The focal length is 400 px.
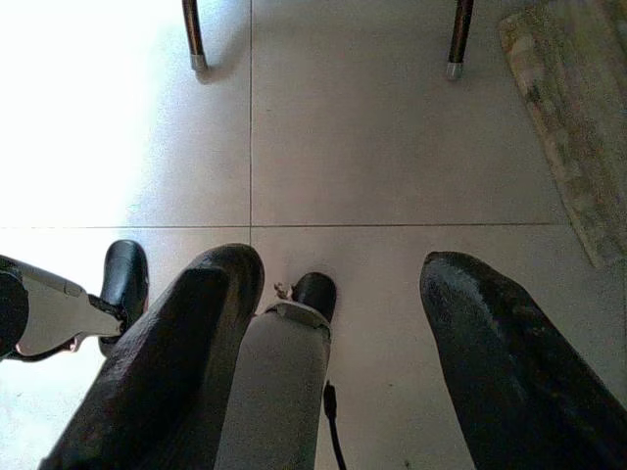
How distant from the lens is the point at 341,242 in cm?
64.7

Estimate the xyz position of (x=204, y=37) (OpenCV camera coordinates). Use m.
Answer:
(-0.183, -0.333, 0.670)

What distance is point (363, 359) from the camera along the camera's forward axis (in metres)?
0.640

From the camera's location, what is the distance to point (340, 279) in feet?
2.120

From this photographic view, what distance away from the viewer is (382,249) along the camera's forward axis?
2.104 ft

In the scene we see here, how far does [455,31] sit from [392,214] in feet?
0.954

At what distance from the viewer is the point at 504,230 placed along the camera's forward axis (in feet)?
2.085

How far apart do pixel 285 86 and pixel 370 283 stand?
1.165ft

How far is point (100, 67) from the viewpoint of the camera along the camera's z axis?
0.688 meters

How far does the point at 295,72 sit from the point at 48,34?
1.477 ft

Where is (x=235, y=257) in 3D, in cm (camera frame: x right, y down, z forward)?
(-1.7, 0.5, 8.8)

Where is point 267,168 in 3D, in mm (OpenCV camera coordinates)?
(-73, -106, 658)

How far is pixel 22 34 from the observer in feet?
2.310

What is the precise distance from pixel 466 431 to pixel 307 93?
63.7cm

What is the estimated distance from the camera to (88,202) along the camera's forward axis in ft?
2.203

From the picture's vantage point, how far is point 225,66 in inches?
26.25

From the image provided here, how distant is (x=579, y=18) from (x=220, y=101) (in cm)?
59.1

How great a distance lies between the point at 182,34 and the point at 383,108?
367 millimetres
